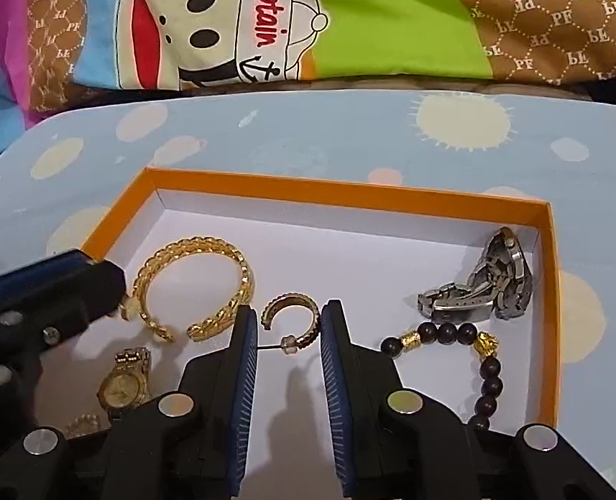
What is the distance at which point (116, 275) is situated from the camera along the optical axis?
0.14 meters

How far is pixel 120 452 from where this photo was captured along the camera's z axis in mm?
67

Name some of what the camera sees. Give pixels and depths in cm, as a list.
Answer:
- orange-rimmed box (345, 191): 19.8 cm

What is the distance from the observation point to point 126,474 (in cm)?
6.2

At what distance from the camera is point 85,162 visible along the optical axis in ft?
1.01

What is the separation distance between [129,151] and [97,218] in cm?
6.8

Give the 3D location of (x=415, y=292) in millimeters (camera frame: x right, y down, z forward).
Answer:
(46, 18, 187)

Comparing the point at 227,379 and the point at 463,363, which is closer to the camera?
the point at 227,379

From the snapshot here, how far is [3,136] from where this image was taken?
0.47 meters

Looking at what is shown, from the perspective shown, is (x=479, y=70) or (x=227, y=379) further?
(x=479, y=70)

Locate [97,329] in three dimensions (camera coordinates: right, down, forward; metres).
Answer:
(-0.103, 0.041, 0.201)

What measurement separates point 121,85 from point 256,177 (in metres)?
0.29

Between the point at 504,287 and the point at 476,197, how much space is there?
40mm

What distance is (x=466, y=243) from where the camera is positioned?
194 millimetres

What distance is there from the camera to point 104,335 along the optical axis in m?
0.20

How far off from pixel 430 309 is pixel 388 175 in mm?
94

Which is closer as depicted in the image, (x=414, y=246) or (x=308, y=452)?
(x=308, y=452)

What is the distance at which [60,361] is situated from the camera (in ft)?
0.62
